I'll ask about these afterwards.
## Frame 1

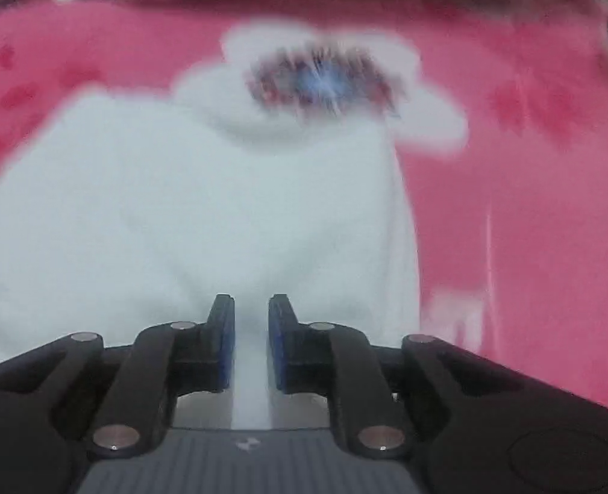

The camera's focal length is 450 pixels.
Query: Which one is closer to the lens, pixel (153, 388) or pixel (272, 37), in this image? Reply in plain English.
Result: Should be pixel (153, 388).
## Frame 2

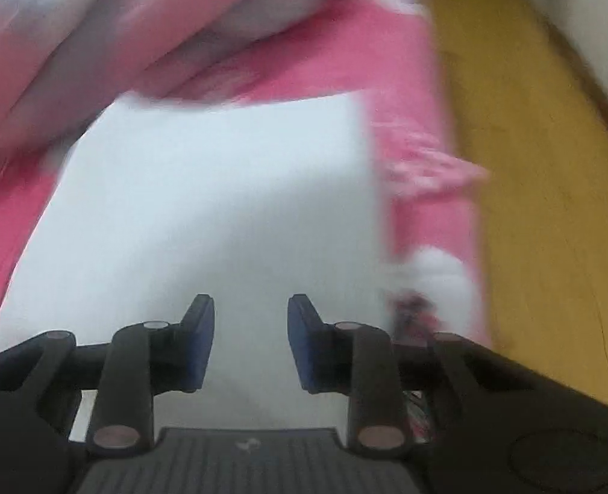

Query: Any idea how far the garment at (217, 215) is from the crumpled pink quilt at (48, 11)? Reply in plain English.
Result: The distance is about 0.309 m.
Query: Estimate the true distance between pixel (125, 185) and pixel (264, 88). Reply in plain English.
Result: About 0.276 m apart.
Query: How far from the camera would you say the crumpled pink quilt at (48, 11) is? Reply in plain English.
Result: About 0.353 m.
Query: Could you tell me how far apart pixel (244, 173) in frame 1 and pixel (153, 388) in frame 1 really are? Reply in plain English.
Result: Close to 0.200 m.
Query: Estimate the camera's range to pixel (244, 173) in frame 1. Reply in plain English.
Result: Looks like 0.256 m.
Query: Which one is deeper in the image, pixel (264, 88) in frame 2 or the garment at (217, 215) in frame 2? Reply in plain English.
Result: Pixel (264, 88) in frame 2 lies farther out.
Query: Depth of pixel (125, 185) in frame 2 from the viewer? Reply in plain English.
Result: 0.296 m, roughly.
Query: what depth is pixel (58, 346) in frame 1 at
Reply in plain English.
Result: I'd say 0.079 m.
